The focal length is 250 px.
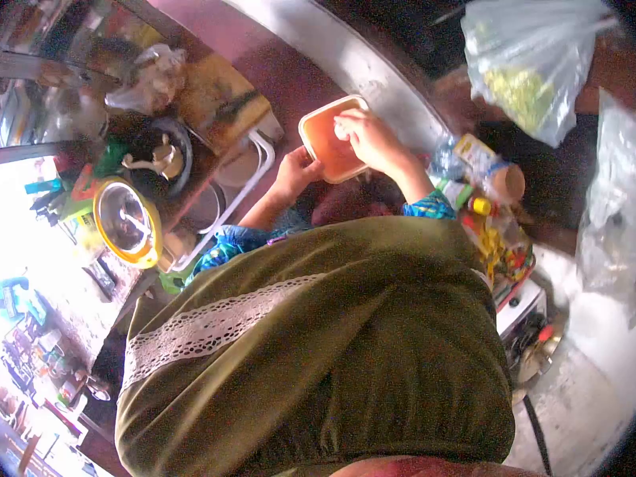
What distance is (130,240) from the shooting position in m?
0.522

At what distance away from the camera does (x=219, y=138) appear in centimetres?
50.1

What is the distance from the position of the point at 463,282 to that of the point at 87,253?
3.187ft

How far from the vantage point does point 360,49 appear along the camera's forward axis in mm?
663

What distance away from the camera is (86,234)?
50.0cm

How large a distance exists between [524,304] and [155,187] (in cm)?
132.0

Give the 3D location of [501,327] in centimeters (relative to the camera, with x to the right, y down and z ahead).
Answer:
(75.1, 36.8, 74.3)

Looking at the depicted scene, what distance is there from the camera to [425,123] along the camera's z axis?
78.7 cm

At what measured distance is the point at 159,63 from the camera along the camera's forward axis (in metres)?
0.370

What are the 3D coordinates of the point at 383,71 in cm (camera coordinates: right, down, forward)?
(23.9, -58.4, 69.7)

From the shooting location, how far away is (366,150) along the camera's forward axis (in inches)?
13.18

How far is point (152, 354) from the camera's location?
16.0 centimetres

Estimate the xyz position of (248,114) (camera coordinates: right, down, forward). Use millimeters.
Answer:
(-157, -285, 497)

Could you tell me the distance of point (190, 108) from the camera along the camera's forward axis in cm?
45.5
